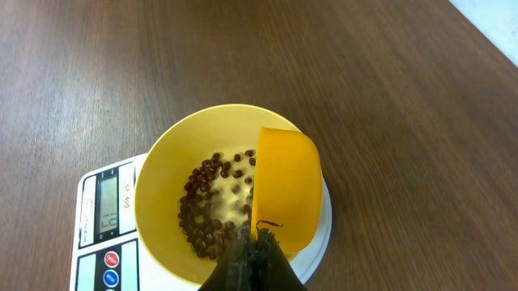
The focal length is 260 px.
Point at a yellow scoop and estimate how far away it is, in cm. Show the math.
Position in the image: (288, 190)
Edge pixels: (254, 192), (321, 196)
Size in the image = sqrt((321 - 254)^2 + (196 - 192)^2) = 67 px
Physical size ≈ 3.1 cm
Depth = focal length * physical size / size in the image = 260 * 3.1 / 67 = 12.0 cm
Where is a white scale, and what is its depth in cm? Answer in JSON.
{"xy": [89, 267], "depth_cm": 21.3}
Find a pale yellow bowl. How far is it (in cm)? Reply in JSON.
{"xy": [162, 186], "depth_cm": 19.1}
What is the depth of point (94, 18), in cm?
41.0
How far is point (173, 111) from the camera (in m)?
0.31
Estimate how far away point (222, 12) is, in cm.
38.9
